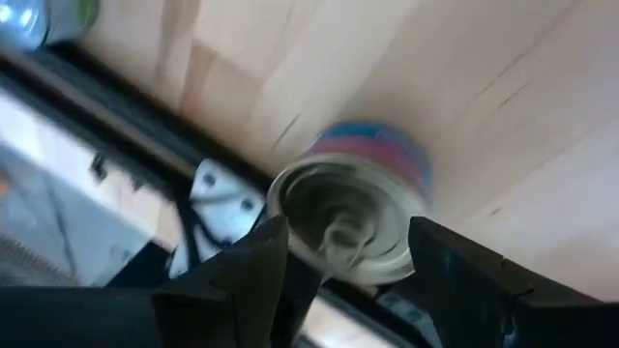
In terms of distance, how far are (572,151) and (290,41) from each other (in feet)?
0.457

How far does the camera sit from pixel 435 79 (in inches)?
5.55

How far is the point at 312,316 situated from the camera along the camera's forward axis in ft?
1.043

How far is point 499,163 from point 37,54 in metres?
0.278

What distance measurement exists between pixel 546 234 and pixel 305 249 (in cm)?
13.0

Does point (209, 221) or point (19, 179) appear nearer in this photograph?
point (209, 221)

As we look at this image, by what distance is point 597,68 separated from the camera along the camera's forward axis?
0.118 meters

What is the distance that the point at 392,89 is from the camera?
0.494 feet

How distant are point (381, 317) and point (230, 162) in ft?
0.581

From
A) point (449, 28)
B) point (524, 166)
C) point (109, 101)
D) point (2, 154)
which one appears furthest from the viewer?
point (2, 154)

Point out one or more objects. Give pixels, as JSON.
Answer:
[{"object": "gold-topped can", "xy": [353, 217]}]

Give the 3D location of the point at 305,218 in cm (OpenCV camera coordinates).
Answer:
(-0.3, 2.0, 15.0)

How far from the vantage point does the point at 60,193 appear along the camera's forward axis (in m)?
2.215

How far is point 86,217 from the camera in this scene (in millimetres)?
2316

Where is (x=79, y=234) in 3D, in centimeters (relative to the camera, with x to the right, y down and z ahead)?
(-189.8, 46.3, 253.1)

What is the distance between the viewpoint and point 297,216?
0.490ft

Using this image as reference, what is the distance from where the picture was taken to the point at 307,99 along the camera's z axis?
170 mm

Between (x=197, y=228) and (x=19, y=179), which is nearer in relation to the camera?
(x=197, y=228)
